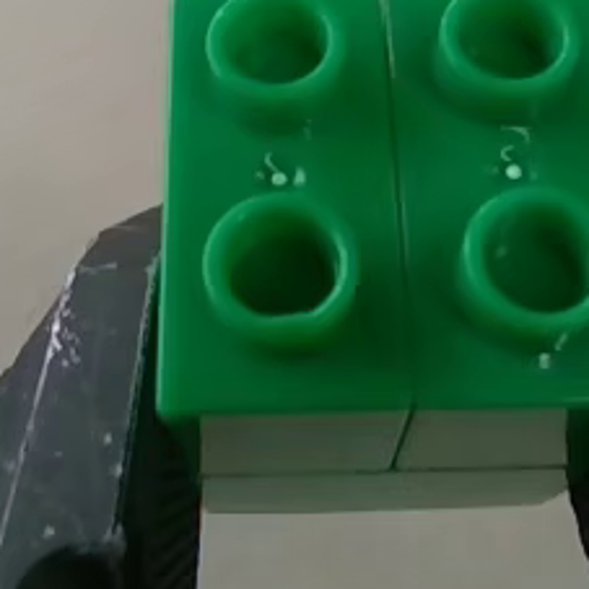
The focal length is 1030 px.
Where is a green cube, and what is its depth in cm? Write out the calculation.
Pixel: (252, 330)
Edges: (164, 235), (398, 227)
Apparent span = √((398 - 164)² + (235 - 227)²) = 234 px
Real span ≈ 1.6 cm
Depth = focal length × real span / apparent span = 1030 × 1.6 / 234 = 7.0 cm
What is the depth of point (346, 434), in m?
0.07
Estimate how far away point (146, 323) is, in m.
0.07
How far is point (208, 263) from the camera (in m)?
0.07
